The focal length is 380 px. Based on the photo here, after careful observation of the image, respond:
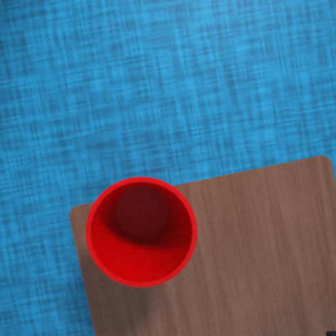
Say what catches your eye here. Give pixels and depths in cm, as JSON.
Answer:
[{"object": "cup", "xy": [141, 231], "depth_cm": 30.5}]

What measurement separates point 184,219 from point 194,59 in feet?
0.431

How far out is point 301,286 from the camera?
319mm

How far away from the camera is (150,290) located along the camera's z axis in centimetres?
31.2

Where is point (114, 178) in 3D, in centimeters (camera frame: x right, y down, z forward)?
(-4.3, 0.9, 30.6)

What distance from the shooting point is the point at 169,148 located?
0.307 metres

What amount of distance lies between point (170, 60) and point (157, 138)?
63mm

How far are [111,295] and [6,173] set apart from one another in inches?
5.09

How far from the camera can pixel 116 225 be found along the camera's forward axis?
0.960 feet

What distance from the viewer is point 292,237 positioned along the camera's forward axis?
31.6 cm

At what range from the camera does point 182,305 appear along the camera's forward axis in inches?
12.37

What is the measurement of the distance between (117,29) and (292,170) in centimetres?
17.9

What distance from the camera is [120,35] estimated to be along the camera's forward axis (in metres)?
0.300

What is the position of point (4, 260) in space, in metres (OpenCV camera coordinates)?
(-0.132, 0.074, 0.304)

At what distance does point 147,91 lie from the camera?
303mm
